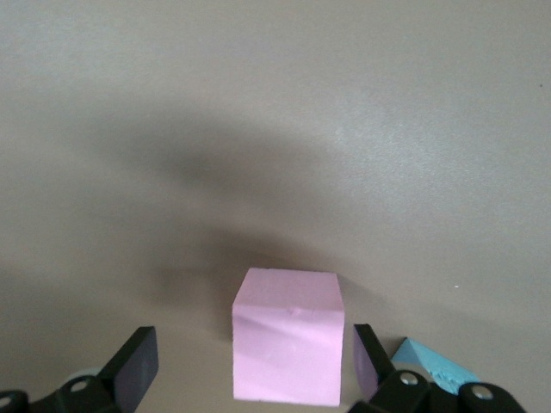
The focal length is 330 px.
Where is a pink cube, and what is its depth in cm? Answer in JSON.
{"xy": [287, 313], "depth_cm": 18.0}
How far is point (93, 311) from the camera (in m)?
0.252
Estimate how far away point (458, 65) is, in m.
0.205
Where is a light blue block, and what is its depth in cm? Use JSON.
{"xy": [450, 376], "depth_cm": 21.7}
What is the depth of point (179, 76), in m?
0.218
